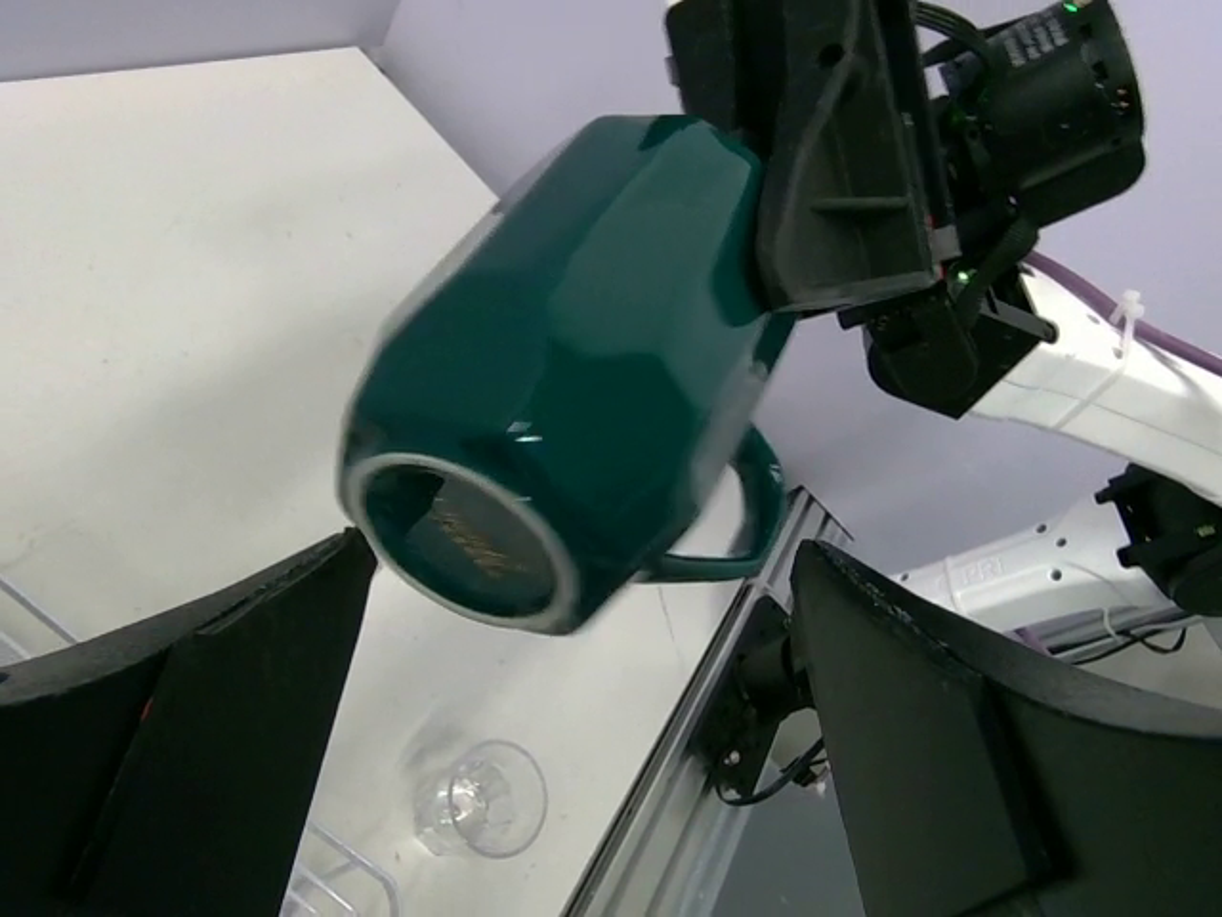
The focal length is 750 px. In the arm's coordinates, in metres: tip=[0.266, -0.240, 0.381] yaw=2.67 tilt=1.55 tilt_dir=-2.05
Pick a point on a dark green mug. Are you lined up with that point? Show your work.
Dark green mug: at (558, 396)
Spot straight below the gripper: (578, 552)
Error right in the picture ≈ -0.023 m
Error up in the picture ≈ 0.006 m
Picture right, in the arm's axes = (cos(yaw), sin(yaw)) = (cos(2.67), sin(2.67)) = (-0.891, 0.454)
Picture up, in the arm's axes = (-sin(yaw), cos(yaw)) = (-0.454, -0.891)
Move = error right × picture right + error up × picture up = -0.023 × (-0.891, 0.454) + 0.006 × (-0.454, -0.891) = (0.018, -0.016) m
Goal = tip + move = (0.266, -0.240) + (0.018, -0.016) = (0.284, -0.256) m
Length of the move = √(0.018² + (-0.016)²) = 0.024 m
Lined up (within 0.02 m)? 0.024 ≥ 0.02, so no
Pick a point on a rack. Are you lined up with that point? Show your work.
Rack: at (308, 887)
Spot straight below the gripper: (578, 552)
Error right in the picture ≈ 0.059 m (as if seen from straight overhead; perspective puts the point's pixel left of the landing spot)
Error up in the picture ≈ -0.012 m
Picture right, in the arm's axes = (cos(yaw), sin(yaw)) = (cos(2.67), sin(2.67)) = (-0.891, 0.454)
Picture up, in the arm's axes = (-sin(yaw), cos(yaw)) = (-0.454, -0.891)
Move = error right × picture right + error up × picture up = 0.059 × (-0.891, 0.454) + (-0.012) × (-0.454, -0.891) = (-0.047, 0.037) m
Goal = tip + move = (0.266, -0.240) + (-0.047, 0.037) = (0.219, -0.203) m
Length of the move = √((-0.047)² + 0.037²) = 0.060 m
Lined up (within 0.02 m)? 0.060 ≥ 0.02, so no
